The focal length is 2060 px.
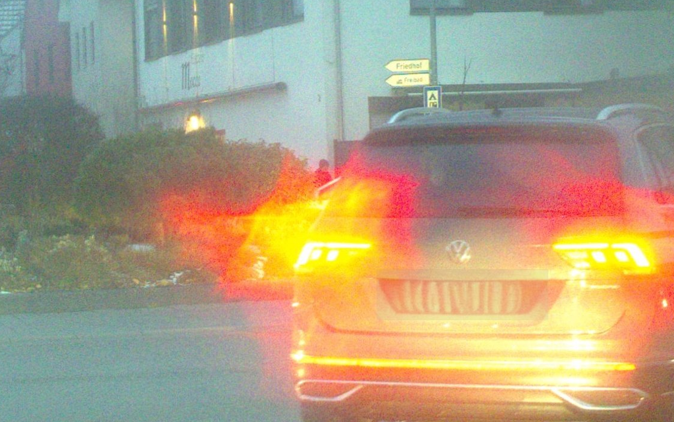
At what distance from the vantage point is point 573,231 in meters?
8.51

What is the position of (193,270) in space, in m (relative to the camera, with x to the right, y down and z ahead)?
(-1.30, 0.54, 18.66)

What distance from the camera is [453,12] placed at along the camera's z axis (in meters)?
42.9

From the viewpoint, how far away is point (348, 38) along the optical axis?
42071 mm

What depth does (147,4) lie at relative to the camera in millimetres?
60739

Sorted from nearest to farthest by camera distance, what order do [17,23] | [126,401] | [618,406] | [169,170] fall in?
1. [618,406]
2. [126,401]
3. [169,170]
4. [17,23]

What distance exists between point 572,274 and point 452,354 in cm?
60

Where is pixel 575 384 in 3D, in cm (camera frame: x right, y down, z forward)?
(96, 69, 840)

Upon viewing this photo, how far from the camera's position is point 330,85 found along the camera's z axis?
140ft

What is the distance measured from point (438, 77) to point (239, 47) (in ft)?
32.7

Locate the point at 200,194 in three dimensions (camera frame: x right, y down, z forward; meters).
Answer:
(-1.27, -0.15, 19.12)

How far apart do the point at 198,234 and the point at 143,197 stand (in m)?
0.96

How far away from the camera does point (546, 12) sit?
4359cm

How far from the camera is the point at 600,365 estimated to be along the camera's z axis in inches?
332

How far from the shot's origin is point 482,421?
8.52 meters

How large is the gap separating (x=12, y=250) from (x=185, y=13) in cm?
3262

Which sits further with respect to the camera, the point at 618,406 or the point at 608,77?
the point at 608,77

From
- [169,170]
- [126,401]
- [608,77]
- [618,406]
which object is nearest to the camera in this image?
[618,406]

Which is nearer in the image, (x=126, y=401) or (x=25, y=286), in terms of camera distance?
(x=126, y=401)

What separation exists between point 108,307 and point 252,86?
3063cm

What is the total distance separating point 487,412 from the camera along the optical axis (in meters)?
8.48

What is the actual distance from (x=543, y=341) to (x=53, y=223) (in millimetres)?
12871

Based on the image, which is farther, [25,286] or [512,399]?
[25,286]
